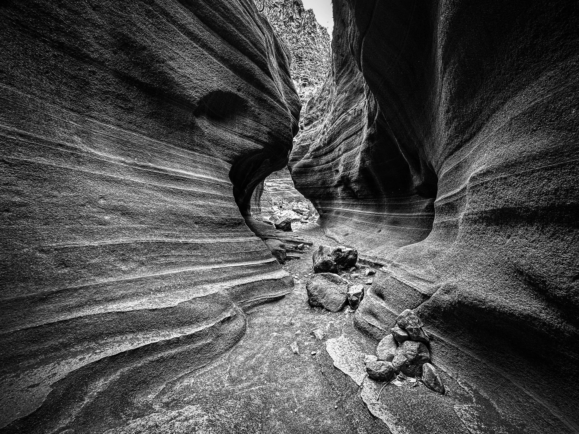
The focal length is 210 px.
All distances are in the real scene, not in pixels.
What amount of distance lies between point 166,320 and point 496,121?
13.7 feet

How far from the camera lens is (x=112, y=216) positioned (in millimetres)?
2557

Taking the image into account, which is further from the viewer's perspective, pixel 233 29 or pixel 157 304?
pixel 233 29

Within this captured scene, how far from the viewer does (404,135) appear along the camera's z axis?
491 centimetres

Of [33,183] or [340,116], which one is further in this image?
[340,116]

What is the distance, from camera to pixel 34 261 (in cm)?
198

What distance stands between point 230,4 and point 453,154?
5.05 meters

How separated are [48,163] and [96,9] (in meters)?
2.22

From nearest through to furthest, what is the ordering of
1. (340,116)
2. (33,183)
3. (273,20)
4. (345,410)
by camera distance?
(345,410) → (33,183) → (340,116) → (273,20)

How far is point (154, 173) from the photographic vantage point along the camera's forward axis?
10.4 feet

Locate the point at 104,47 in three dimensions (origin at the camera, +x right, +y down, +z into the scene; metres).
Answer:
(-2.51, -2.29, 2.84)

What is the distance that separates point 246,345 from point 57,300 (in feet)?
6.29

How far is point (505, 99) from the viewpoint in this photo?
2117 millimetres

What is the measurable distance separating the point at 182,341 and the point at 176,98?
12.1 ft

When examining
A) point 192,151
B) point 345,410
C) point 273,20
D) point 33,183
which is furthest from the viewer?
point 273,20

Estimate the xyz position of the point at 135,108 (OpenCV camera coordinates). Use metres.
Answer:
(-2.33, -1.63, 3.16)

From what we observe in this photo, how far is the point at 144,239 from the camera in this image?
2.72 metres

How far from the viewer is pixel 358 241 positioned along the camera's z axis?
799 cm

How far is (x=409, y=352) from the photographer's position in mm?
2027

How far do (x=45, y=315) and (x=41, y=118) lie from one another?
82.6 inches

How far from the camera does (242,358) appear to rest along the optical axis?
2.35m

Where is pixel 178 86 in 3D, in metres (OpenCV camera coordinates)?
(-1.87, -2.19, 3.52)

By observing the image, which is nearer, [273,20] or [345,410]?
[345,410]
